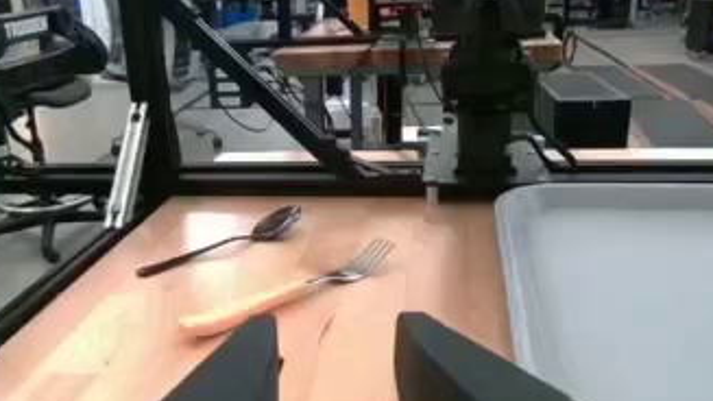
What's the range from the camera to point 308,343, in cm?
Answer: 47.3cm
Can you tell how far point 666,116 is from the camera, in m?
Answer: 3.955m
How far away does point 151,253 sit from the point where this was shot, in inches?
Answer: 24.6in
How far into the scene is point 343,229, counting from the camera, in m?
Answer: 0.667m
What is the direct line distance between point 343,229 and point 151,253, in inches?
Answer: 7.0in
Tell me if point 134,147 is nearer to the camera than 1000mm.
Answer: yes
